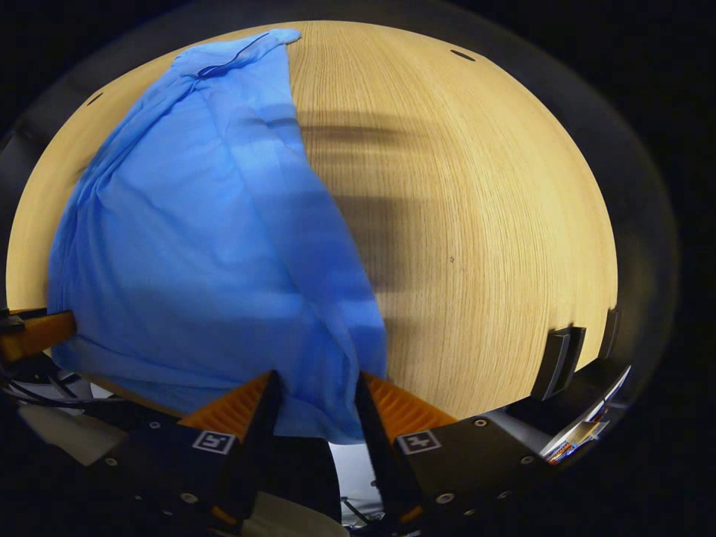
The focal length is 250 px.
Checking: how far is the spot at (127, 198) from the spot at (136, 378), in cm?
Approximately 14.8 centimetres
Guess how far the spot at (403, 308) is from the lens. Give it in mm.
Approximately 134 millimetres
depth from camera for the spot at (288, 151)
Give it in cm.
Approximately 12.5 centimetres
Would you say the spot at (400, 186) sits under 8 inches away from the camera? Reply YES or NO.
YES
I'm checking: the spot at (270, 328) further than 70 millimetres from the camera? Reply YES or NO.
YES
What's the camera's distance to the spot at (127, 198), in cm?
Approximately 10.3 centimetres
